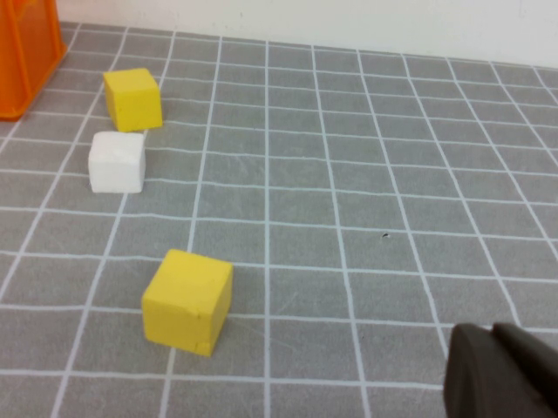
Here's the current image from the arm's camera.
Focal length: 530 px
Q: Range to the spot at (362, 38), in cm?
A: 58.0 centimetres
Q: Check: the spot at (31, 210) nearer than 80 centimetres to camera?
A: Yes
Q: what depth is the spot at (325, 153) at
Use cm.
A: 42.0 centimetres
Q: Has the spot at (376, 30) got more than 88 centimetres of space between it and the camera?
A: No
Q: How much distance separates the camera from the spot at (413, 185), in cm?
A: 39.9 centimetres
